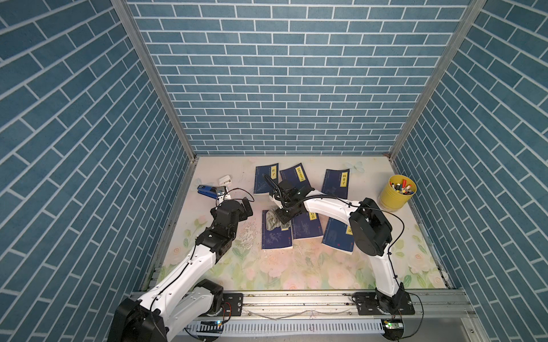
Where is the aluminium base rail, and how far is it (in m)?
(448, 307), 0.760 m
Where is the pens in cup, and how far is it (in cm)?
(403, 188), 95.5 cm
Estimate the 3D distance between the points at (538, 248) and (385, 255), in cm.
39.8
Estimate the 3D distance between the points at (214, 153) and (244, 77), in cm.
51.7
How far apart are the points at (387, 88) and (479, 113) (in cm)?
36.2
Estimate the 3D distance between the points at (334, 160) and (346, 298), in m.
0.712
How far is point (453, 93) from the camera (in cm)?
82.5
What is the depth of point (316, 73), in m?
0.901
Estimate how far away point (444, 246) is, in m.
0.883
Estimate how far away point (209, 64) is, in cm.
87.2
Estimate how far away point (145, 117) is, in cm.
85.5
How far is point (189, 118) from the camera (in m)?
1.071
